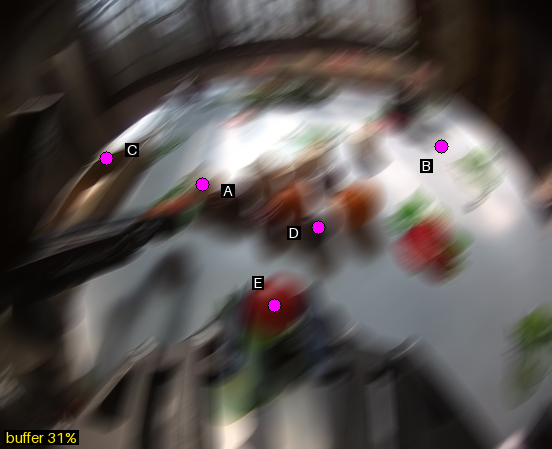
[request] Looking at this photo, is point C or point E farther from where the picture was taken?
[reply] point C
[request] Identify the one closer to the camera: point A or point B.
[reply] point A
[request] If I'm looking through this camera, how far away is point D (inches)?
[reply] 5.8 inches
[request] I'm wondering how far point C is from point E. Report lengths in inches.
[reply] 18.4 inches
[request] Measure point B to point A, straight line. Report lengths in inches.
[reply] 13.7 inches
